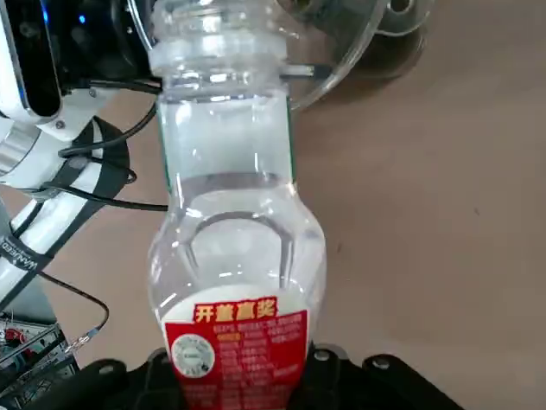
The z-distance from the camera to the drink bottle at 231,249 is 9 centimetres.
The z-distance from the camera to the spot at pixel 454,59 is 41 centimetres.
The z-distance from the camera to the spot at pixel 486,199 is 44 centimetres.
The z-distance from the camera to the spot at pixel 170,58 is 9 centimetres.
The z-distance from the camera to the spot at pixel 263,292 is 9 centimetres.
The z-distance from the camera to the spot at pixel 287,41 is 27 centimetres.
